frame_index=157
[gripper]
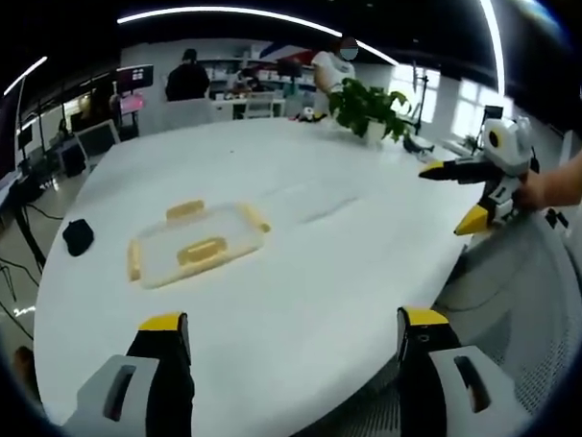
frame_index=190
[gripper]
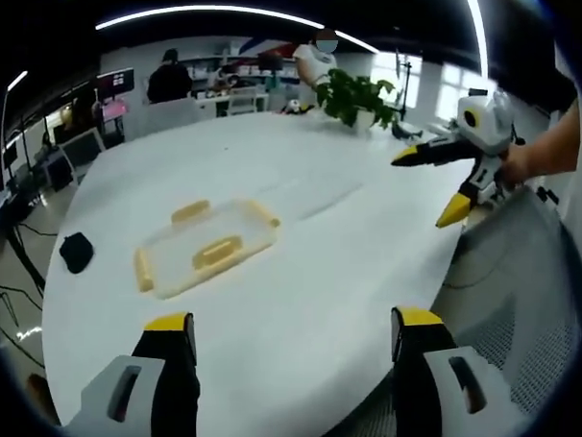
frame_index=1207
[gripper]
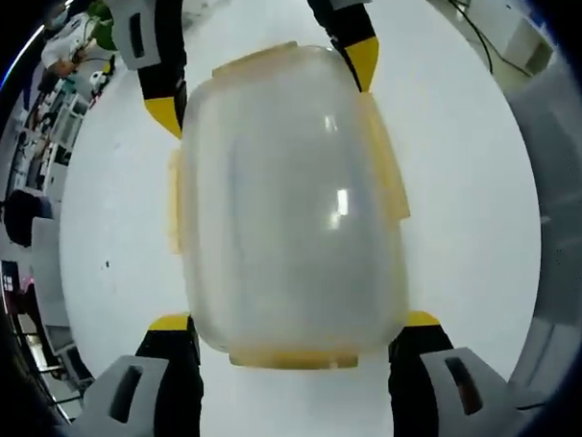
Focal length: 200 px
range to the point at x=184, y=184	10.6cm
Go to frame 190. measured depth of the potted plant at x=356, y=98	68.5cm
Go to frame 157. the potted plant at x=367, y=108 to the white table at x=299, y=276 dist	74.0cm
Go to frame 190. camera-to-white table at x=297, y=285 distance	21.3cm
